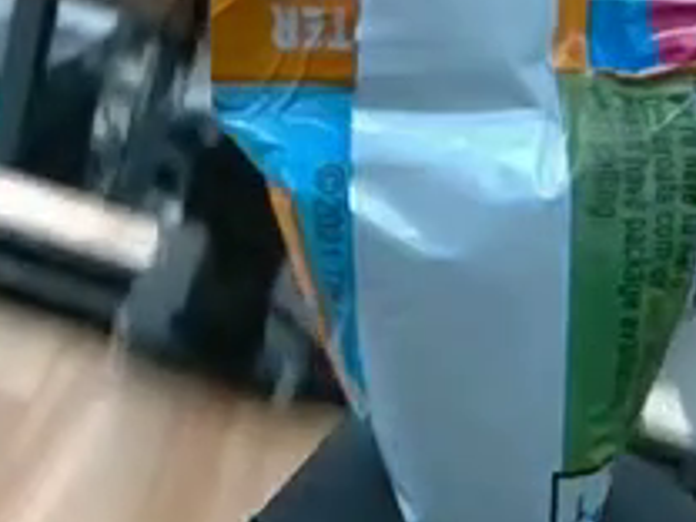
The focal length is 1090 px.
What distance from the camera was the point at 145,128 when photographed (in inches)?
107.16

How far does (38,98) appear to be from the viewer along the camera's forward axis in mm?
1925

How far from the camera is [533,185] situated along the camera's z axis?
0.074 meters

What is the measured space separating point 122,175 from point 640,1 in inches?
98.37

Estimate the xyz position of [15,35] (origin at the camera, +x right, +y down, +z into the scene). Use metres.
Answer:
(-0.539, -0.367, 1.774)

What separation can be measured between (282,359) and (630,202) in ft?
2.087

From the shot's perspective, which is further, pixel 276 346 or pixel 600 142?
pixel 276 346

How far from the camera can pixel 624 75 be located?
0.081 metres

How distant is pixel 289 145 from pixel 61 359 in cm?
62.2

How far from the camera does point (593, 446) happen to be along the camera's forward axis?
7.7 cm

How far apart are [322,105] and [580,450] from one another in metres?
0.032

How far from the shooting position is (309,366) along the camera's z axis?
0.708 m

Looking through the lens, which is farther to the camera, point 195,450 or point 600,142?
point 195,450

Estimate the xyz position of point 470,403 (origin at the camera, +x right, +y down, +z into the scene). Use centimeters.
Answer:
(0.9, 1.0, 7.6)

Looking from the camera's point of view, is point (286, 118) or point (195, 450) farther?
point (195, 450)

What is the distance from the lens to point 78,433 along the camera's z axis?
61.4 cm

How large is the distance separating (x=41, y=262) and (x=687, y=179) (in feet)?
2.306

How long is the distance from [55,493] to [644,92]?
52.9 cm

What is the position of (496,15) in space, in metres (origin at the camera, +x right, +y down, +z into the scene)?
(0.011, -0.019, 0.082)

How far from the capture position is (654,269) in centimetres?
7.6

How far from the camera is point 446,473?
3.03 inches
